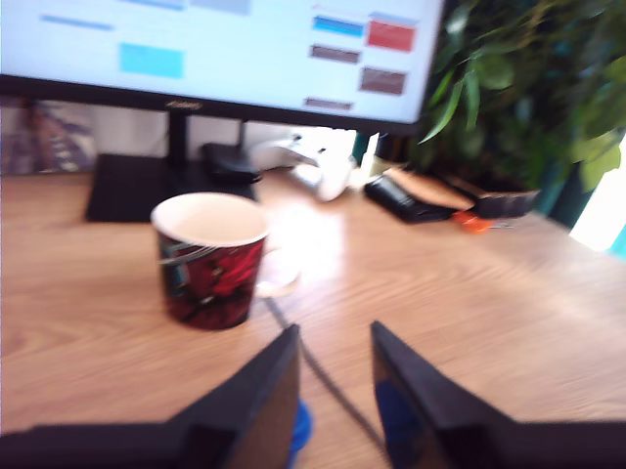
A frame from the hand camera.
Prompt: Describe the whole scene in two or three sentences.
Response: The view is across a light brown desk, with two dark gripper fingers at the bottom and a dark red patterned cup with a pale rim beyond them. Behind the cup are a monitor that is switched on and a white game controller. Green leaves fill the upper right, and the whole picture is somewhat blurry.

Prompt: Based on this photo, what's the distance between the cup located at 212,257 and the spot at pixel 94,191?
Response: 25.8cm.

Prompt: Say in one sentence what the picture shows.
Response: A dark gripper reaches over a desk with a patterned cup, a monitor, a white game controller and a leafy green plant.

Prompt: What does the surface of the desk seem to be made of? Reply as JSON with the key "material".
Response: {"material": "wood"}

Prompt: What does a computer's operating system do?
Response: It manages the computer's hardware and lets other programs run on it.

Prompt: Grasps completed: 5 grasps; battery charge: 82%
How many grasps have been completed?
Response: 5 grasps have been completed.

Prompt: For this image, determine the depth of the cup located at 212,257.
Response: 28.5cm.

